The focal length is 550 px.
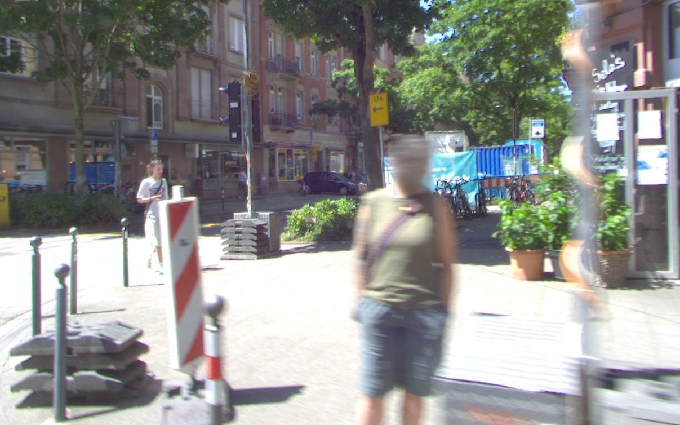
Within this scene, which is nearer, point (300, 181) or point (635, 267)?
point (635, 267)

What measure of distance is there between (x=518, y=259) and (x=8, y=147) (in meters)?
20.1

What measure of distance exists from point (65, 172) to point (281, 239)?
14.0 m

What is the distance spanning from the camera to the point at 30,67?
18.5 m

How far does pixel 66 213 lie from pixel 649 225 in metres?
15.3

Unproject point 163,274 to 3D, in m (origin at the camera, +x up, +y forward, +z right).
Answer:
(-0.93, 8.70, -2.77)

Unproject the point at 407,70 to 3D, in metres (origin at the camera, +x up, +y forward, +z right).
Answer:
(12.29, 49.14, 5.99)

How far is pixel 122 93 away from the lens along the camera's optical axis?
24995 mm

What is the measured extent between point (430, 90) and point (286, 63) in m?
10.5

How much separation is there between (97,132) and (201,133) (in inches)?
323

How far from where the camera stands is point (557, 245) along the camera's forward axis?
6.46 meters

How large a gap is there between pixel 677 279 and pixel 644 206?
85cm

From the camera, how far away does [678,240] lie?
21.9 ft

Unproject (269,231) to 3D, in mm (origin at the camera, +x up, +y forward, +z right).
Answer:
(-345, 10611, -1365)

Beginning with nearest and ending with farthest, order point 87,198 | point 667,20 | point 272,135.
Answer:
point 667,20
point 87,198
point 272,135

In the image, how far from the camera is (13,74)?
20663 millimetres

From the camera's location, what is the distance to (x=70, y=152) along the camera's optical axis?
74.3 ft

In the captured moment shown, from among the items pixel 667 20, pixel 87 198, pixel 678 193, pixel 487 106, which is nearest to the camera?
pixel 667 20

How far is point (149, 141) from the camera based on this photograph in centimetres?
2660

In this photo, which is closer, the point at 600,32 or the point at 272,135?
the point at 600,32

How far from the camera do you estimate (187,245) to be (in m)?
3.86

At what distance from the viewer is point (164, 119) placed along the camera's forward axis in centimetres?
2793

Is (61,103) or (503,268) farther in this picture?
(61,103)
